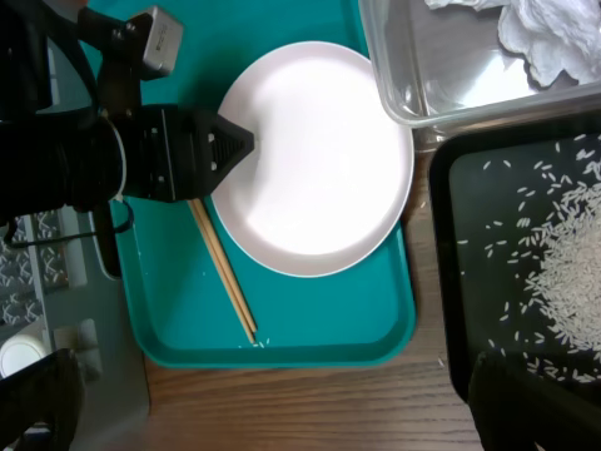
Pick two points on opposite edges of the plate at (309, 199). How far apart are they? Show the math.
Real span ≈ 19.2 cm
Opposite edges: (304, 276), (324, 43)
Apparent span = √((324 - 304)² + (276 - 43)²) = 234 px
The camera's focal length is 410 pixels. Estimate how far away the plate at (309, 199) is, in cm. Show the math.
Distance = focal length × real span / apparent span = 410 × 19.2 / 234 = 33.6 cm
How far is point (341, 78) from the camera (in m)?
0.328
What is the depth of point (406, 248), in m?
0.318
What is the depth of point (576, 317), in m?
0.267
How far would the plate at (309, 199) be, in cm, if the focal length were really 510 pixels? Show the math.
Distance = focal length × real span / apparent span = 510 × 19.2 / 234 = 41.8 cm
